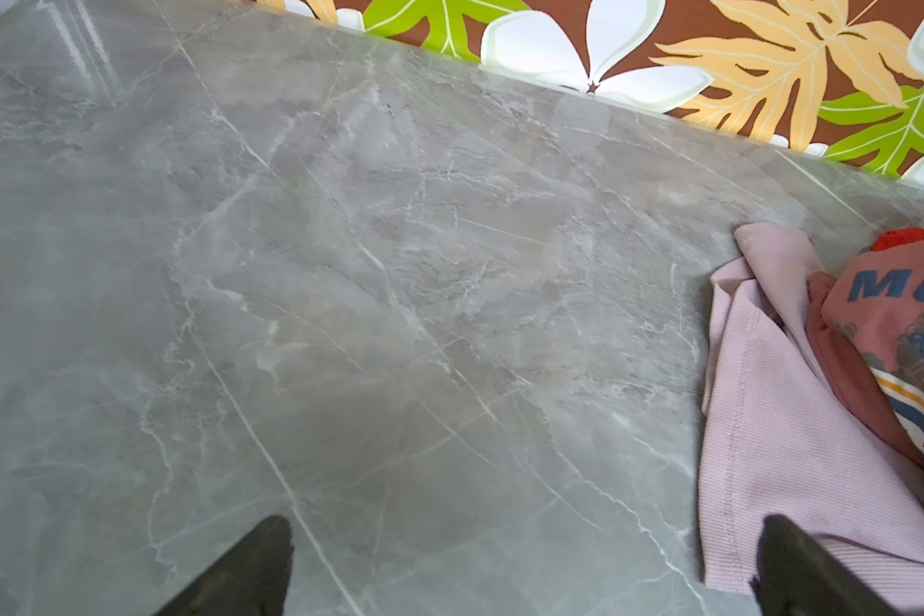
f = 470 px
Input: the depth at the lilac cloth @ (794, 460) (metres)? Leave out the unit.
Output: 0.254
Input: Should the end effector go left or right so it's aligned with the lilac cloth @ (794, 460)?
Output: right
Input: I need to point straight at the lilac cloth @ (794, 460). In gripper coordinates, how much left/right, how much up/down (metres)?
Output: right by 0.148 / down by 0.108
